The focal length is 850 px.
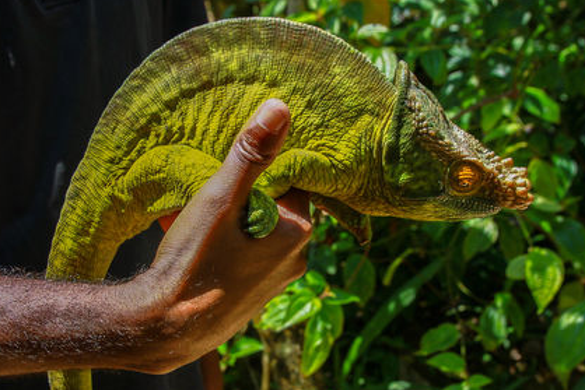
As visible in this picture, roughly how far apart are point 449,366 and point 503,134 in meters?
0.76

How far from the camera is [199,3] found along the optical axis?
6.25 feet

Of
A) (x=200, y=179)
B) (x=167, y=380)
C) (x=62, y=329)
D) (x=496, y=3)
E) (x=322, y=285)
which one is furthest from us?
(x=496, y=3)

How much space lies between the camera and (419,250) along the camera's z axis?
10.2 ft

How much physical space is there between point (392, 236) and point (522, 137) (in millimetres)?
582

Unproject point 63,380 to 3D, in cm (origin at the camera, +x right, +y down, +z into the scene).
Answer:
(-36, 29, 132)

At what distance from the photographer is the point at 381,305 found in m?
3.45

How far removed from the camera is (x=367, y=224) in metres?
1.47

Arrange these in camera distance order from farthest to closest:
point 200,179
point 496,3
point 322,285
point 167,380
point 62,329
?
point 496,3 → point 322,285 → point 167,380 → point 200,179 → point 62,329

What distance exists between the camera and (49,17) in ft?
4.74

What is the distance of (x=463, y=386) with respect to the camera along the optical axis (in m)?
2.57

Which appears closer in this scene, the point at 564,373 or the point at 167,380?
the point at 167,380

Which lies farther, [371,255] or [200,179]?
[371,255]

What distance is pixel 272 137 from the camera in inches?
40.8

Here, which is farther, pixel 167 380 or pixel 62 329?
pixel 167 380

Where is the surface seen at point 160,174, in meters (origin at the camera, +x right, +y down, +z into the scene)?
(-0.20, -0.03, 1.29)

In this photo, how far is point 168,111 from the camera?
51.9 inches

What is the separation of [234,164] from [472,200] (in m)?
0.47

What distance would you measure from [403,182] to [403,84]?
6.0 inches

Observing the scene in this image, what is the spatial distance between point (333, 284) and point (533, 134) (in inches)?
35.6

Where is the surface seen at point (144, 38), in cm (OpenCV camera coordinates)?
(-29, -31, 168)

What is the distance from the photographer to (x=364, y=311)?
11.7 feet

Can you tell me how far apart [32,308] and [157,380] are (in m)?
0.67
